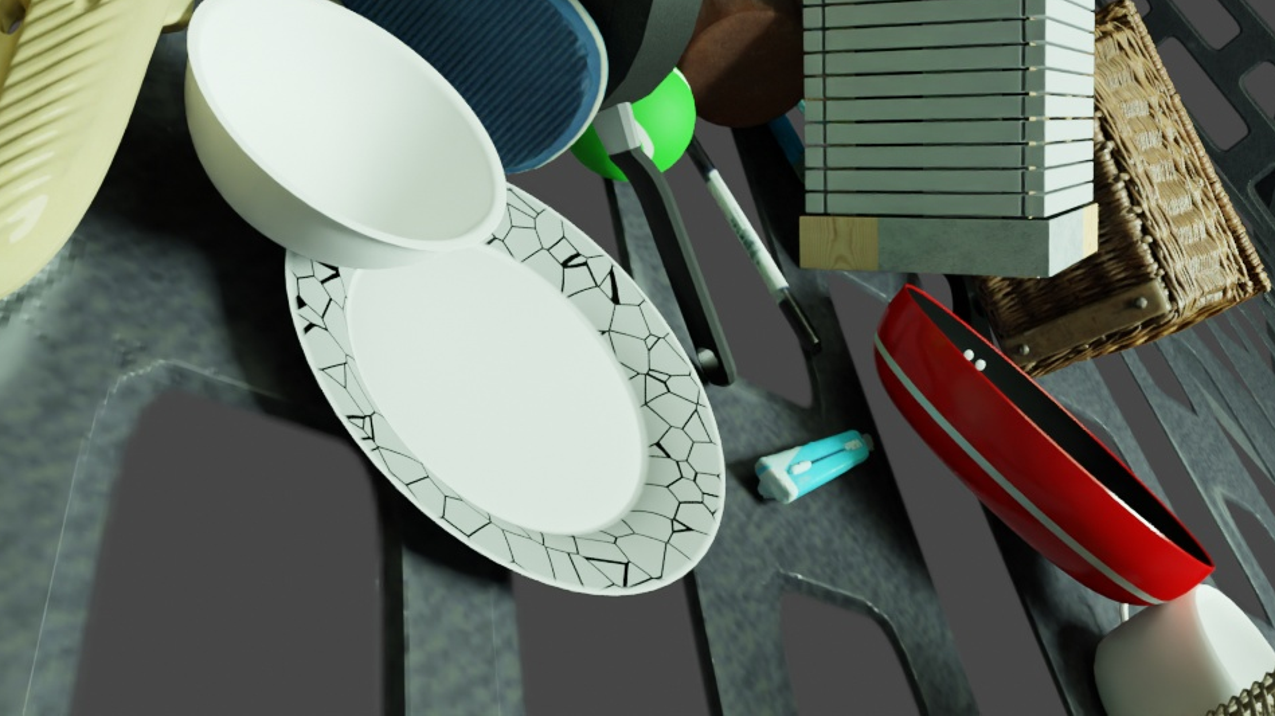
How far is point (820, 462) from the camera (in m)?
0.560
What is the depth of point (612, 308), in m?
0.437
